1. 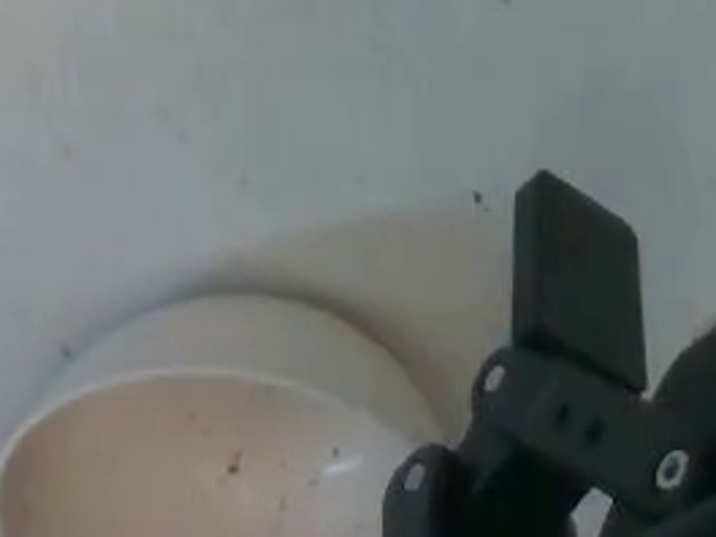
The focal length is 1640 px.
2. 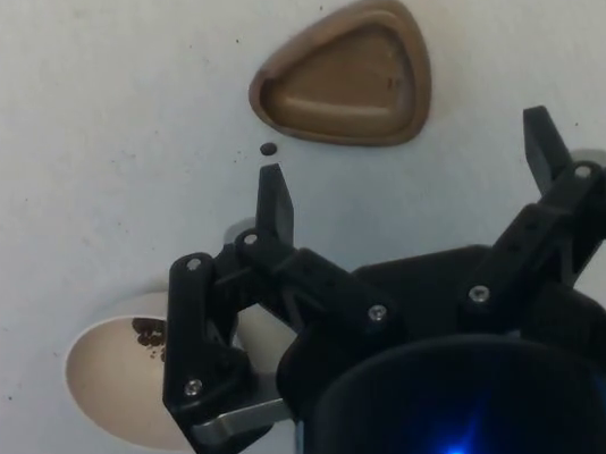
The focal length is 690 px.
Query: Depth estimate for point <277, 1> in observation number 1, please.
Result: I'd estimate 387 millimetres.
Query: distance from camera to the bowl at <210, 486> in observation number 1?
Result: The bowl at <210, 486> in observation number 1 sits about 484 millimetres away.
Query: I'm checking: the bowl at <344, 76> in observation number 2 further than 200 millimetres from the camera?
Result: yes
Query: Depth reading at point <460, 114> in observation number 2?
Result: 381 millimetres from the camera.
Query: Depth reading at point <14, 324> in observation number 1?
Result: Somewhere near 465 millimetres.
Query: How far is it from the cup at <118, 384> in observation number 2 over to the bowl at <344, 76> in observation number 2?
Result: They're about 263 millimetres apart.
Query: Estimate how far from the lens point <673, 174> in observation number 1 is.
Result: The camera is 404 millimetres from point <673, 174> in observation number 1.
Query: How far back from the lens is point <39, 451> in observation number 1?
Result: Roughly 429 millimetres from the viewpoint.
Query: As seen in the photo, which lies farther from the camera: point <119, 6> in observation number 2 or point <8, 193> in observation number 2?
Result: Point <8, 193> in observation number 2 is farther.
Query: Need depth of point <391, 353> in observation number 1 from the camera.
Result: I'd estimate 455 millimetres.
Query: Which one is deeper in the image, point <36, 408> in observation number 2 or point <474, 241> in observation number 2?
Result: Point <36, 408> in observation number 2 lies farther out.
